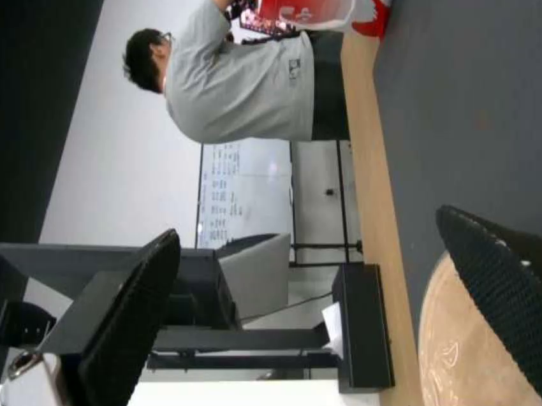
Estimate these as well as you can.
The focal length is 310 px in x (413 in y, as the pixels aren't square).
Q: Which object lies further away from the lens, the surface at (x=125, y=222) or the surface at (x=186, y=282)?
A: surface at (x=125, y=222)
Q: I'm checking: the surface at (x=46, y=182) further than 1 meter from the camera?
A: Yes
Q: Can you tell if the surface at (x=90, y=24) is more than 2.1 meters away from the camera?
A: Yes
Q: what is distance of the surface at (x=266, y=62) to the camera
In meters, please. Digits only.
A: 1.24
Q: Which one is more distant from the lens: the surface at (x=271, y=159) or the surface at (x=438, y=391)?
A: surface at (x=271, y=159)
